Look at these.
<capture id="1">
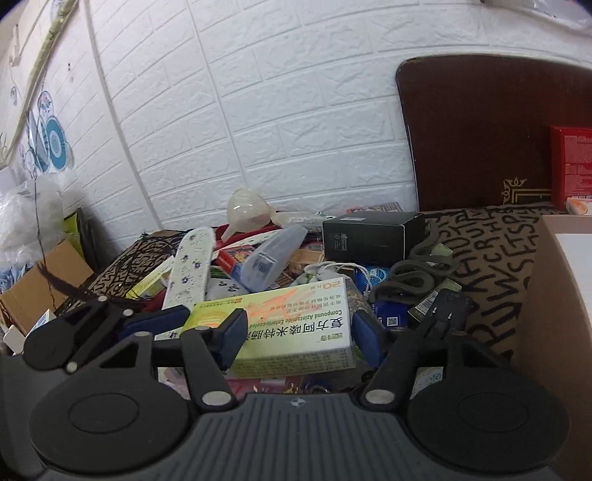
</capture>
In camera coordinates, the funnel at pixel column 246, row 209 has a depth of 0.447 metres.
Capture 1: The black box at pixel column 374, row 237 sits 0.270 metres from the camera.
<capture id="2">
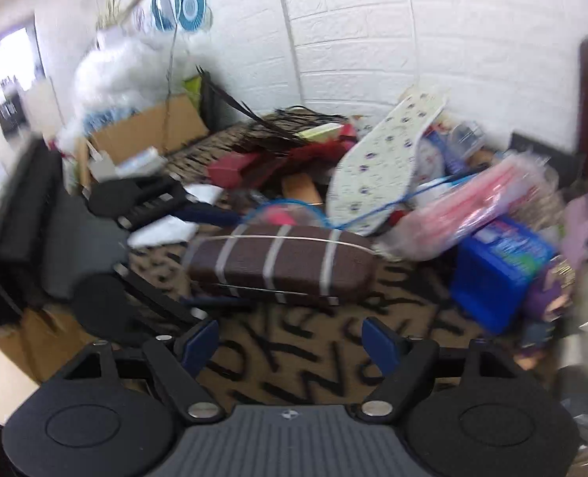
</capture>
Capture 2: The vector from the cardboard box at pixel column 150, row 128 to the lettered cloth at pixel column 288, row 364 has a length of 0.749 metres.
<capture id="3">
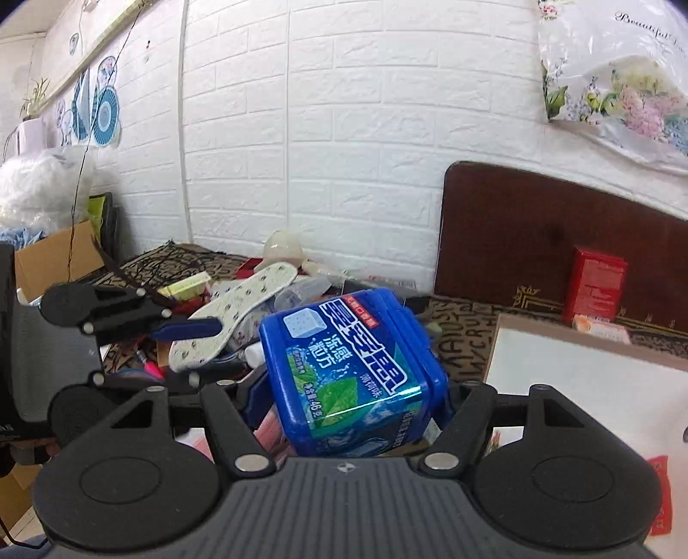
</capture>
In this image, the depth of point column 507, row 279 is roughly 0.501 metres.
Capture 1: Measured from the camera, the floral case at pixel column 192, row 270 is 0.273 metres away.
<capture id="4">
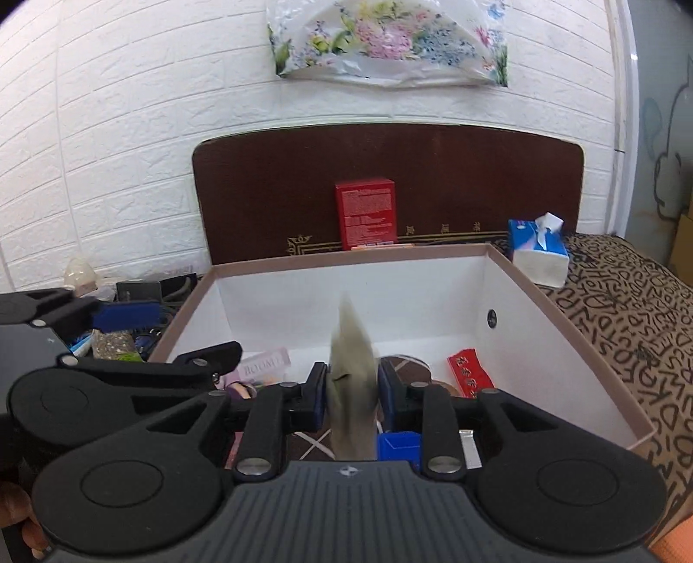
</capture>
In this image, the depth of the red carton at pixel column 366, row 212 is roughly 0.513 metres.
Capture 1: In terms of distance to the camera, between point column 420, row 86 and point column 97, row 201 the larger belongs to point column 97, row 201.
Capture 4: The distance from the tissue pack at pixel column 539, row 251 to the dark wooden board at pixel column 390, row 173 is 0.279 metres.
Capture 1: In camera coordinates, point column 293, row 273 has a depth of 0.308 metres.
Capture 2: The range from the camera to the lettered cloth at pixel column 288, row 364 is 0.165 metres.
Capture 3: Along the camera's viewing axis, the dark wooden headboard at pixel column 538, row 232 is 0.448 metres out.
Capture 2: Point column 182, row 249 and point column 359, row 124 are 0.235 metres apart.
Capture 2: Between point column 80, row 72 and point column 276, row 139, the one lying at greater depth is point column 80, row 72.
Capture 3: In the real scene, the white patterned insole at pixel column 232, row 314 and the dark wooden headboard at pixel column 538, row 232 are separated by 0.473 metres, point to point.
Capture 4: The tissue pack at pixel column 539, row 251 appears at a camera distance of 0.406 metres.
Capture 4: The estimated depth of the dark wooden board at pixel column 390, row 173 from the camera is 0.525 metres.
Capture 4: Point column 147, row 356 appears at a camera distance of 0.286 metres.
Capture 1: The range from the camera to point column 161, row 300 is 0.319 metres.
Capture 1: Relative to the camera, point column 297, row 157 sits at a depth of 0.450 metres.
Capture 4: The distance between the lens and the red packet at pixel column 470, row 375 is 0.281 metres.
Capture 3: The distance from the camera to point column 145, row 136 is 0.680 metres.
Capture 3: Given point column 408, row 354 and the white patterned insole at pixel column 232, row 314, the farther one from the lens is the white patterned insole at pixel column 232, row 314.
